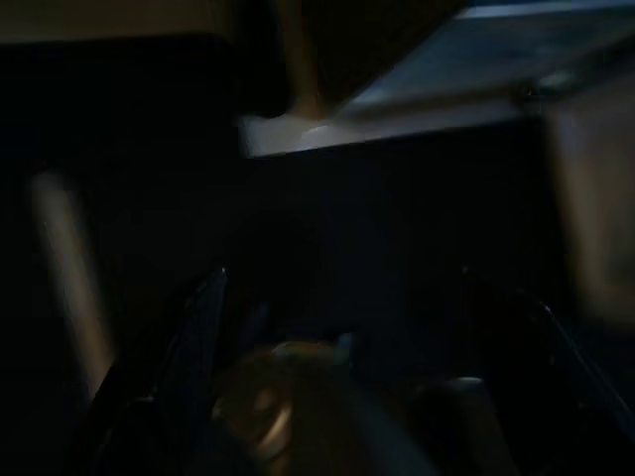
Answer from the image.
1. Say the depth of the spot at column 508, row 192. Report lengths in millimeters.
780
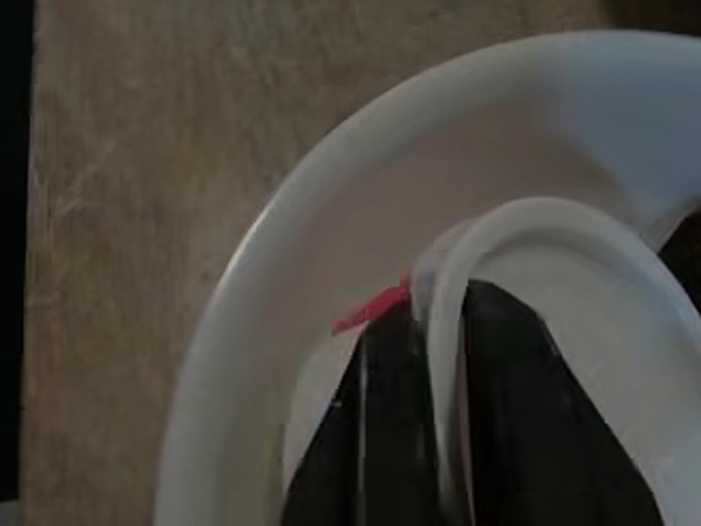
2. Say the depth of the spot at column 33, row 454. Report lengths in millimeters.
176
